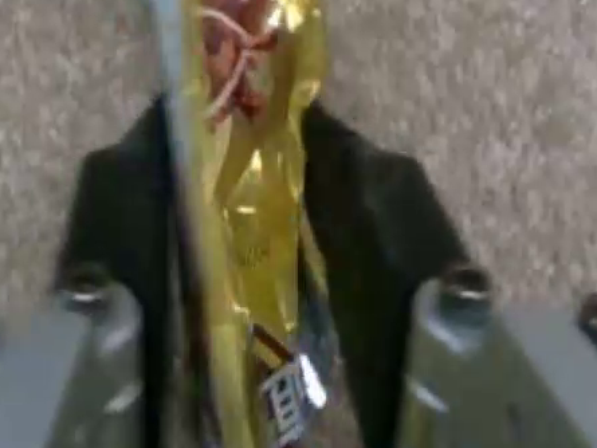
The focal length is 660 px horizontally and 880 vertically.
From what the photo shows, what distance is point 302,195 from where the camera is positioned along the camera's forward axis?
0.397 ft

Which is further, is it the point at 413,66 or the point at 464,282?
the point at 413,66

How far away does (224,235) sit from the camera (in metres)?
0.11

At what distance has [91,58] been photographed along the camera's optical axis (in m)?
0.15

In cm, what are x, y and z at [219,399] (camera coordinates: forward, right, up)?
(10.7, -1.3, -2.1)

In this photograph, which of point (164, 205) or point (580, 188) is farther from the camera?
point (580, 188)

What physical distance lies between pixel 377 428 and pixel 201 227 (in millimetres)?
36

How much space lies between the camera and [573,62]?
6.72 inches

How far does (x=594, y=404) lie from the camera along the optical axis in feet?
0.23

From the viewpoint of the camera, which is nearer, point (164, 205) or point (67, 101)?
point (164, 205)

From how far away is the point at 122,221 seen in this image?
92 millimetres

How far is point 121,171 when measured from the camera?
100 millimetres

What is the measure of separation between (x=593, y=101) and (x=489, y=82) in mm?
25

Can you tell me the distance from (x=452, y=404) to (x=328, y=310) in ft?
0.12

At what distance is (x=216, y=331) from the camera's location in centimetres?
10.6

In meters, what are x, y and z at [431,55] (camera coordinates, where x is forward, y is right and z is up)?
(0.164, 0.031, 0.031)

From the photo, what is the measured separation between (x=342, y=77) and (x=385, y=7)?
0.81 inches

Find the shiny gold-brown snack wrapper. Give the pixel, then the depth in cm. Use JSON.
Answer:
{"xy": [242, 4], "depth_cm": 12.2}
